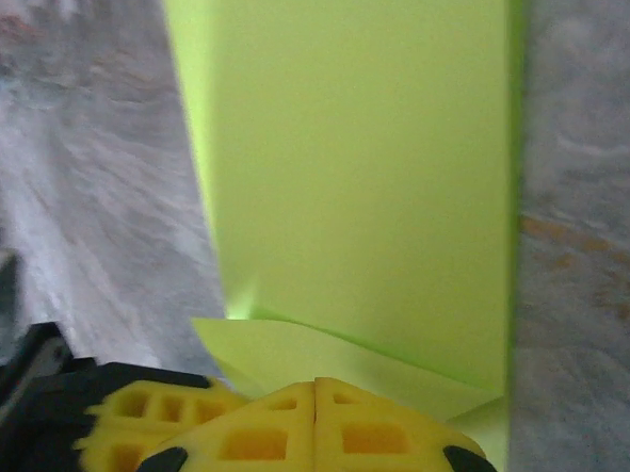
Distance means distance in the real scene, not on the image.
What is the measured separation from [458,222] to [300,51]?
0.173ft

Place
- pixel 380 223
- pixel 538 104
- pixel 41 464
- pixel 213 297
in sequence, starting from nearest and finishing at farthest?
1. pixel 538 104
2. pixel 380 223
3. pixel 41 464
4. pixel 213 297

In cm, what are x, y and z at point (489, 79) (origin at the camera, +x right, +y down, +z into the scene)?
(2.8, -2.5, 6.7)

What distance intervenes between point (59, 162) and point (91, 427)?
205mm

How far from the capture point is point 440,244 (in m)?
0.081

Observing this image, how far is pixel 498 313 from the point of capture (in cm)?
7.6

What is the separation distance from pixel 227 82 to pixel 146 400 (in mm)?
107

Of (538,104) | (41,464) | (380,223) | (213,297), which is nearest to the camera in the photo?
(538,104)

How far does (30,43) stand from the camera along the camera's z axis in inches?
9.83

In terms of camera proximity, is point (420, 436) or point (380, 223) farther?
point (380, 223)

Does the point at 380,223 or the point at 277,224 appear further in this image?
the point at 277,224

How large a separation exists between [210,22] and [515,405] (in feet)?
0.394

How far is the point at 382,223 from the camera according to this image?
9.0 cm

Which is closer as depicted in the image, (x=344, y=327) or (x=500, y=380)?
(x=500, y=380)

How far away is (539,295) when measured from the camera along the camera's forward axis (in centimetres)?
7.0

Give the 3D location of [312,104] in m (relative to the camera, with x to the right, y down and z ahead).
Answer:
(-0.001, -0.030, 0.096)

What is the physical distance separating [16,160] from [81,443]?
1.152 feet

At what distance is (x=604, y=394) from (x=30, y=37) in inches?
12.45

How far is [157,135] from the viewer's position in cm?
15.7

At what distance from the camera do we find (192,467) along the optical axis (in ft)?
0.192

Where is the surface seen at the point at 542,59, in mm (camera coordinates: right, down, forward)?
(33, -26, 62)

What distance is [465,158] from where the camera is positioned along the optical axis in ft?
0.241

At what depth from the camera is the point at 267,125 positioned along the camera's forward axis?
110mm
